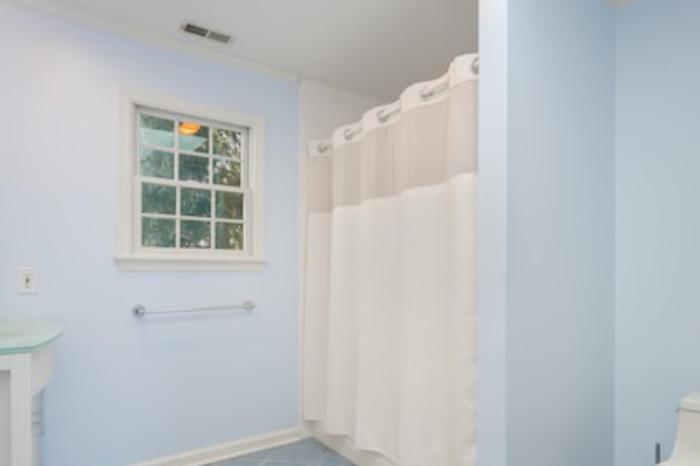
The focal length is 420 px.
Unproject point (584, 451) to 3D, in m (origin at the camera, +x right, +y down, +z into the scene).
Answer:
(0.97, 0.91, 1.68)

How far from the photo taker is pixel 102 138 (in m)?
2.13

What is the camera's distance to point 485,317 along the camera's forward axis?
1.50m

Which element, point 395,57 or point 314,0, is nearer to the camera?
point 314,0

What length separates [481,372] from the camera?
1.51 meters

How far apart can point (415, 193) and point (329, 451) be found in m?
1.61

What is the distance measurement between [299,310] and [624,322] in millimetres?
1758

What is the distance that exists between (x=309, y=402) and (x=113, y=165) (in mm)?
1734

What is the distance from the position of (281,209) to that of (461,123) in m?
1.32

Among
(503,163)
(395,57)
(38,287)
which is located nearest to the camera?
(503,163)

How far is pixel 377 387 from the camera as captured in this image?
2.09 meters

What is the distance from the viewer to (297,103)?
9.07 ft

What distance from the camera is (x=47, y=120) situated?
2014 mm

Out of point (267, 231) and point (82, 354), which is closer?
point (82, 354)

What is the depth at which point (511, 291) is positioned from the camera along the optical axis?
1461mm

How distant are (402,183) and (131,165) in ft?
4.53

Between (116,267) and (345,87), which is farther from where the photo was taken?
(345,87)

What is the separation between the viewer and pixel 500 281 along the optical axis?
4.80 feet

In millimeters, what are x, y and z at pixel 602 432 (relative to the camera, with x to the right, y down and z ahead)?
(1103, 874, 1775)

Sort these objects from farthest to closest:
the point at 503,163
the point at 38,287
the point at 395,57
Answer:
the point at 395,57 → the point at 38,287 → the point at 503,163

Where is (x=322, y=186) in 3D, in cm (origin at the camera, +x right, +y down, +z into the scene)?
(-17, -27, 268)

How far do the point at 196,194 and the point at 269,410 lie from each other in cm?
135

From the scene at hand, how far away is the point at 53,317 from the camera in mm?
1941
